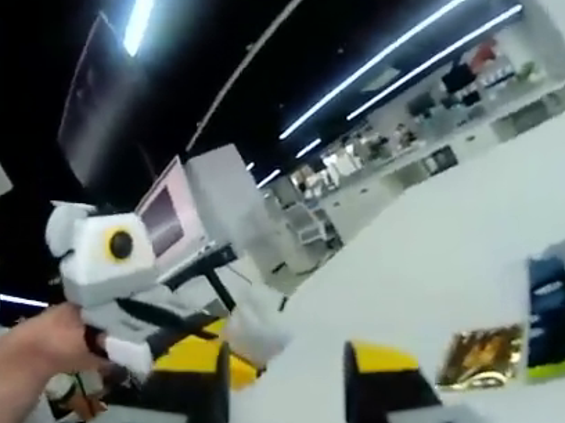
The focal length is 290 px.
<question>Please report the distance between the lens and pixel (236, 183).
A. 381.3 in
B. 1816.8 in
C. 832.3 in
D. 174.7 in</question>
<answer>D</answer>
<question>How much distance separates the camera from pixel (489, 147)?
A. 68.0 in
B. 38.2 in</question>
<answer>A</answer>
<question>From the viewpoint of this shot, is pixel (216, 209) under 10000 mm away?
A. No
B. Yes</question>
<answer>B</answer>
